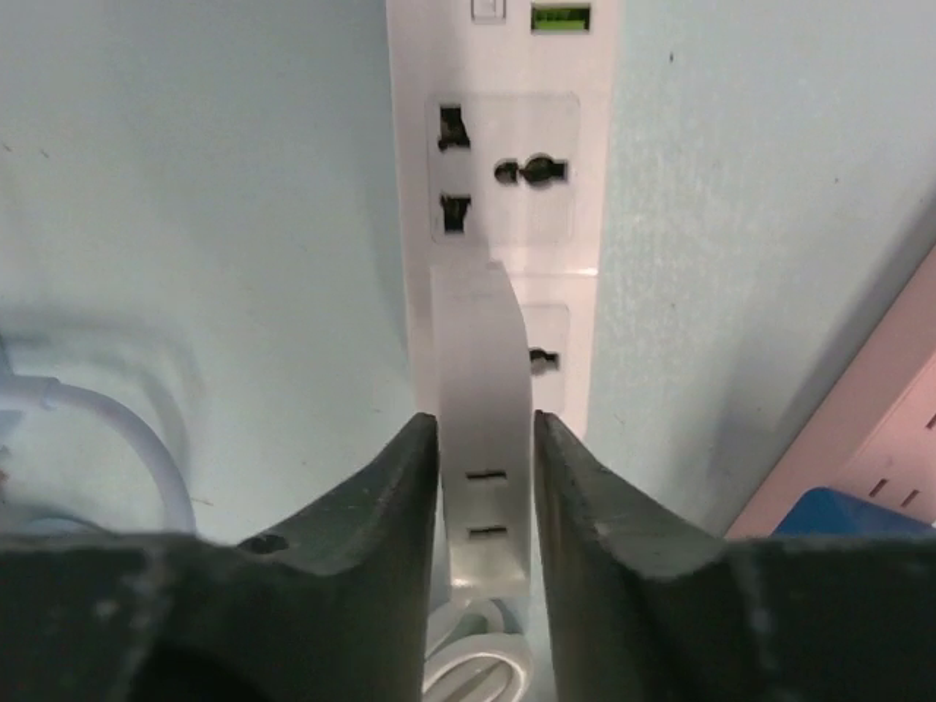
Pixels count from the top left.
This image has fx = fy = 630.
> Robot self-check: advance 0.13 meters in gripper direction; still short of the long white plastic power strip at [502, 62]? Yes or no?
no
